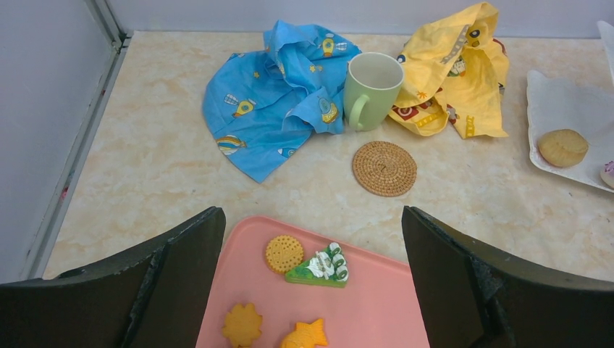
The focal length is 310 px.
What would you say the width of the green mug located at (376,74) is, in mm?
76

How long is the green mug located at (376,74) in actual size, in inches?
4.7

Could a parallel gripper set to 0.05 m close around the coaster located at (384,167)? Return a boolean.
False

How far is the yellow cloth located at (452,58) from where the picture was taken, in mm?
504

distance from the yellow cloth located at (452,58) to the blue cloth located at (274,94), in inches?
11.7

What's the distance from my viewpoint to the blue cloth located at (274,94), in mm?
522

